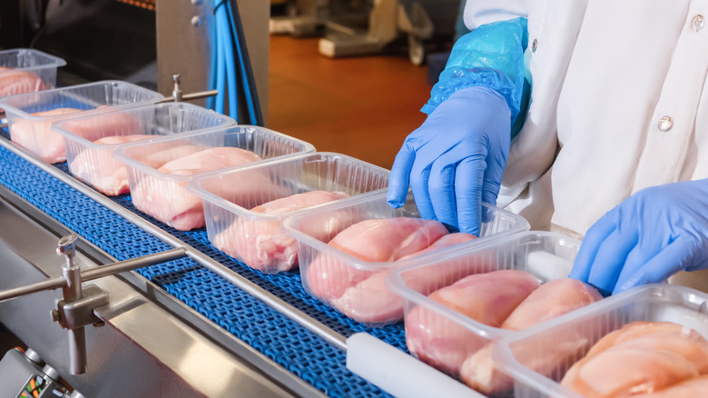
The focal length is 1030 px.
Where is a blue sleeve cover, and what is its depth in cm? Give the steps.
Location: (487, 64)
Opposite edges: (420, 110), (527, 41)
Size in pixels = sqrt((527 - 420)^2 + (110 - 41)^2) = 127 px
Real size ≈ 14.4 cm
Depth = focal length * real size / size in pixels = 1030 * 14.4 / 127 = 116.8 cm
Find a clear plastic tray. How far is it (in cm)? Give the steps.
Location: (367, 269)
Opposite edges: (299, 267), (528, 225)
Size in pixels = sqrt((528 - 299)^2 + (267 - 225)^2) = 233 px
Real size ≈ 20.9 cm
Depth = focal length * real size / size in pixels = 1030 * 20.9 / 233 = 92.4 cm
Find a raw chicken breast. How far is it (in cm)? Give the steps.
Location: (389, 302)
Opposite edges: (346, 314), (475, 238)
Size in pixels = sqrt((475 - 346)^2 + (314 - 238)^2) = 150 px
Real size ≈ 13.0 cm
Depth = focal length * real size / size in pixels = 1030 * 13.0 / 150 = 89.3 cm
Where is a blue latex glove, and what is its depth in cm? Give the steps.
Location: (455, 159)
Opposite edges: (424, 217), (493, 90)
Size in pixels = sqrt((493 - 424)^2 + (217 - 90)^2) = 145 px
Real size ≈ 14.4 cm
Depth = focal length * real size / size in pixels = 1030 * 14.4 / 145 = 102.3 cm
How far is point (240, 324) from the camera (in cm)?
89.8
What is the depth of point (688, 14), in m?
1.022
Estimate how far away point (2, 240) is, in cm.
106.9
